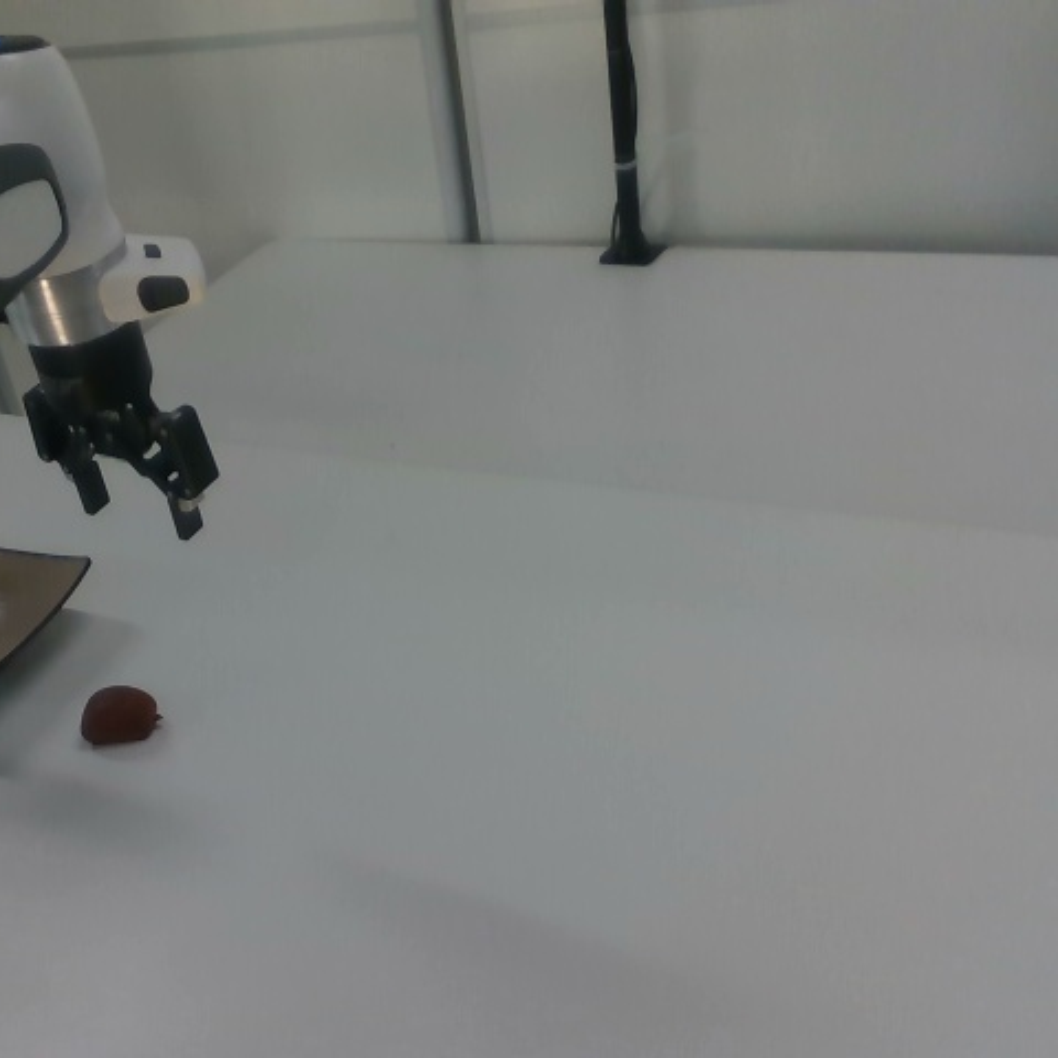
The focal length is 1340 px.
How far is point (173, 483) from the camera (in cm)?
92.4
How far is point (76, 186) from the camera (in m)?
0.81
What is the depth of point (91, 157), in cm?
81.5
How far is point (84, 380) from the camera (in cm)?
87.4
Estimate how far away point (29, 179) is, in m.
0.75
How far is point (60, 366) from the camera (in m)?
0.87
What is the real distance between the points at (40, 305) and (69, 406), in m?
0.08
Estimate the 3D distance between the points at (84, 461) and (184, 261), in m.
0.20
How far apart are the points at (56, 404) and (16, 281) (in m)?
0.15
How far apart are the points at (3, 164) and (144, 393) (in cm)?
20.0
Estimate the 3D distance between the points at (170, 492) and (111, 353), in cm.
10.9
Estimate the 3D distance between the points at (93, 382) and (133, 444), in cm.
6.0
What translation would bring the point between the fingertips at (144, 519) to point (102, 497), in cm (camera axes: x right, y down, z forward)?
-3.5, -1.7, 2.1
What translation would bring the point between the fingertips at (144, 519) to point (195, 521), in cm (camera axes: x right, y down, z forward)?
4.2, 0.2, -3.9
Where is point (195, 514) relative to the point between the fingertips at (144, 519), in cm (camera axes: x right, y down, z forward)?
4.2, -0.3, -4.1
